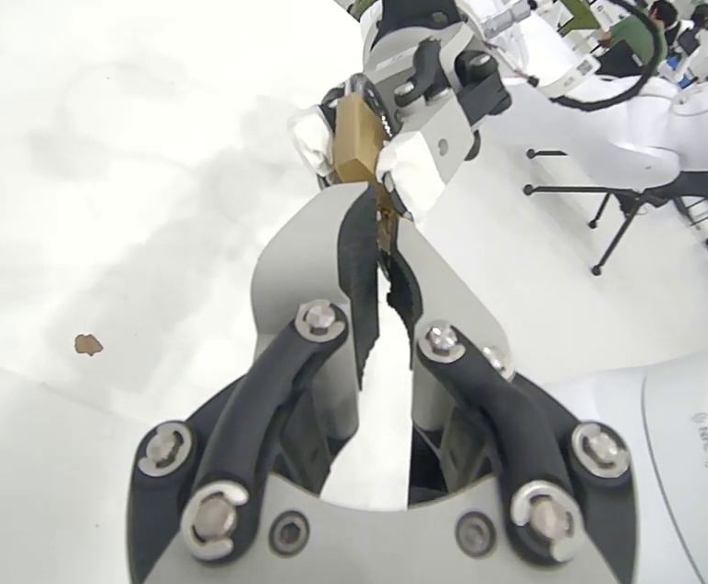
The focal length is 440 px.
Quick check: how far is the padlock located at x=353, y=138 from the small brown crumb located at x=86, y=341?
About 21.1 centimetres.
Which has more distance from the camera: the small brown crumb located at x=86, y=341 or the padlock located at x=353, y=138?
The small brown crumb.
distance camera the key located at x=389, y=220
Estimated at 12.9 centimetres.
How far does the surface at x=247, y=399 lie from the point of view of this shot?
Close to 7.7 centimetres.
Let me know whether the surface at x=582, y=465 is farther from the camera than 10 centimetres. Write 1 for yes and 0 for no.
0
